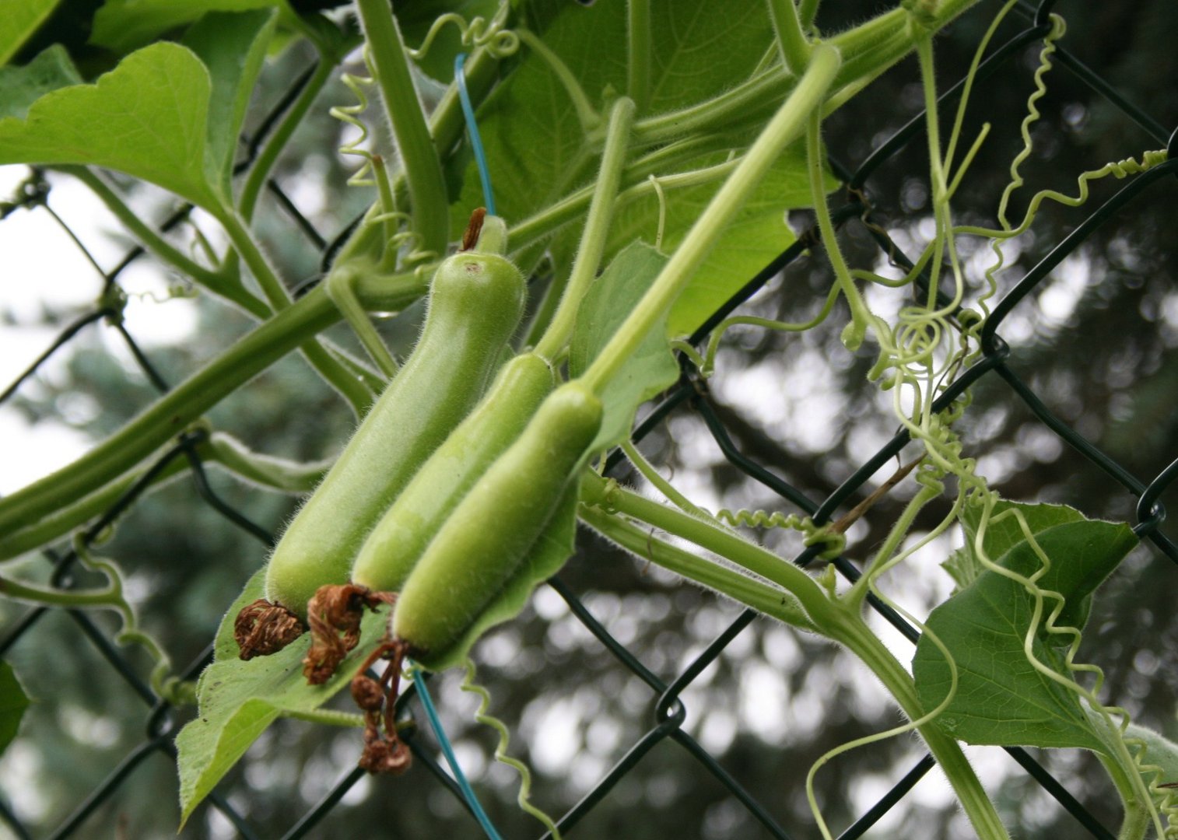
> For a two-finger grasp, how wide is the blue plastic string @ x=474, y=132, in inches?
0.1 inches
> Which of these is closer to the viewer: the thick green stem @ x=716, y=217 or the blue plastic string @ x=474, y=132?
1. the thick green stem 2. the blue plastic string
1. the thick green stem
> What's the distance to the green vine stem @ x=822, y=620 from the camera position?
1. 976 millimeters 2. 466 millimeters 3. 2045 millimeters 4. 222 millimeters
2. 466 millimeters
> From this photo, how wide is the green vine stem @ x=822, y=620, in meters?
0.008 meters
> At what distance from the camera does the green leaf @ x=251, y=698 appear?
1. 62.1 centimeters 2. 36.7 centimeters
2. 36.7 centimeters
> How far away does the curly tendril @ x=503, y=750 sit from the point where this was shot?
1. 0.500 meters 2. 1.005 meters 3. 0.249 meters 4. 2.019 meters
1. 0.500 meters
